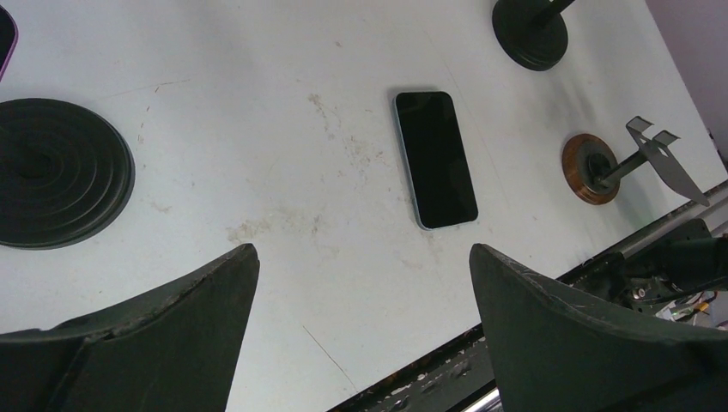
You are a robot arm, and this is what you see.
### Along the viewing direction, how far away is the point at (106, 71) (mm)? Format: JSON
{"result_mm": 303}

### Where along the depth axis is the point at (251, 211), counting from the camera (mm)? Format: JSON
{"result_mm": 320}

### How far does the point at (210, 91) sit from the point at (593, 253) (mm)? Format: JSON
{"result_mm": 461}

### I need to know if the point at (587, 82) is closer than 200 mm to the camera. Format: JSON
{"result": false}

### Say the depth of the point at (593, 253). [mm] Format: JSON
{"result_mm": 446}

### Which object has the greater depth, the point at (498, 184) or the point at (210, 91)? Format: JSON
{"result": "point at (498, 184)"}

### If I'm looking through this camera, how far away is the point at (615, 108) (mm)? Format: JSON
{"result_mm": 515}

